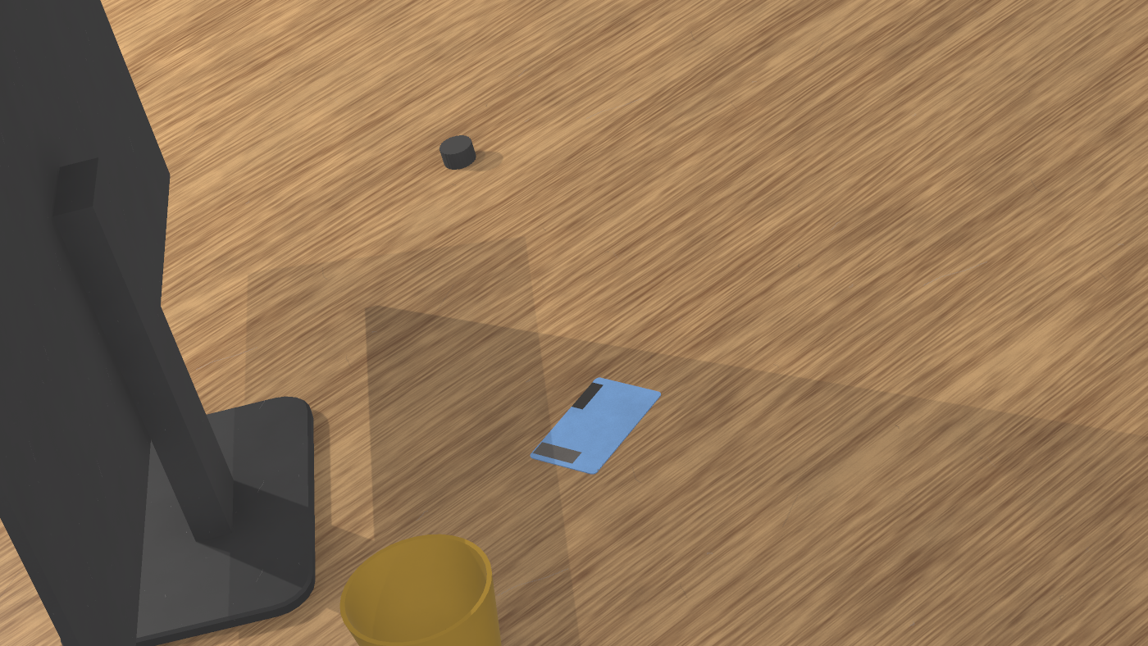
What depth does the camera see the card at (595, 425) at? Answer: Roughly 1.66 metres from the viewpoint.
What depth does the camera see the spot at pixel (293, 310) at? Answer: Roughly 1.85 metres from the viewpoint.
What depth does the camera see the cap at (457, 152) at? Answer: Roughly 1.94 metres from the viewpoint.
What depth does the camera see the spot at pixel (147, 577) at? Answer: Roughly 1.63 metres from the viewpoint.
What depth does the camera see the monitor at (121, 373) at? Answer: Roughly 1.57 metres from the viewpoint.
What depth does the camera see the spot at pixel (1102, 589) at? Answer: Roughly 1.44 metres from the viewpoint.
which one is more distant the spot at pixel (100, 516) or the spot at pixel (280, 456) Answer: The spot at pixel (280, 456) lies farther out.
